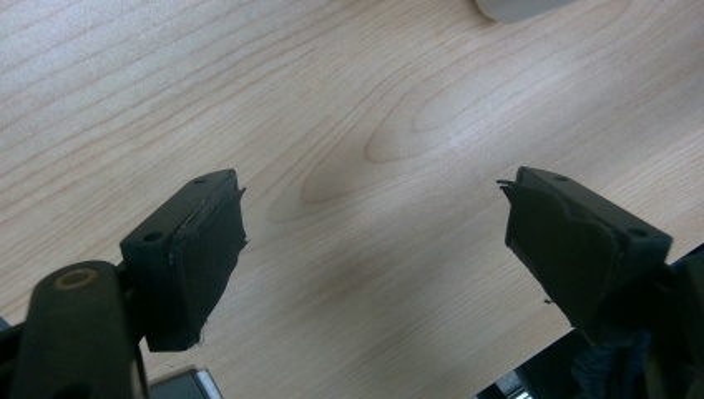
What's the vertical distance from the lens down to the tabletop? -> approximately 144 millimeters
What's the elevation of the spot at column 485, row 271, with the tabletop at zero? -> approximately 0 millimeters
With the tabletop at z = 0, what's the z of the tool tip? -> approximately 41 millimeters
